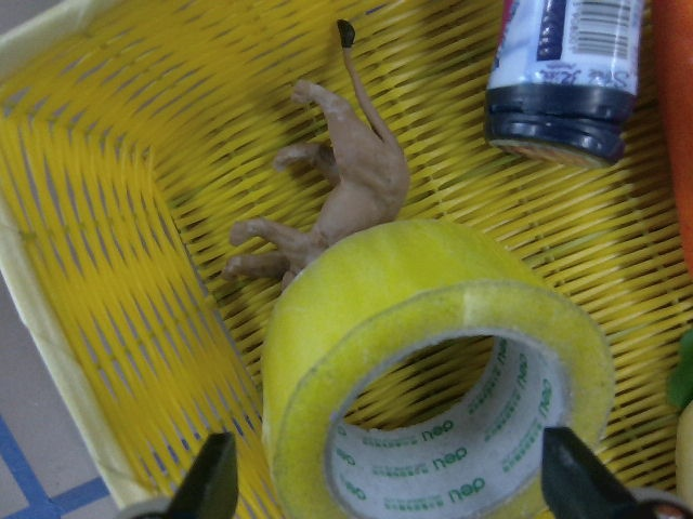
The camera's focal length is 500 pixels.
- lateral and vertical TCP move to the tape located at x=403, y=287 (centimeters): 0.3 right, then 5.2 up
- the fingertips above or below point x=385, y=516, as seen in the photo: above
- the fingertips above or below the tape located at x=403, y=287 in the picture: below
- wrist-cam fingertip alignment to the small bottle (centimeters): 5.6 right, then 11.1 up
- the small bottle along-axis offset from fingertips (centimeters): 1.2
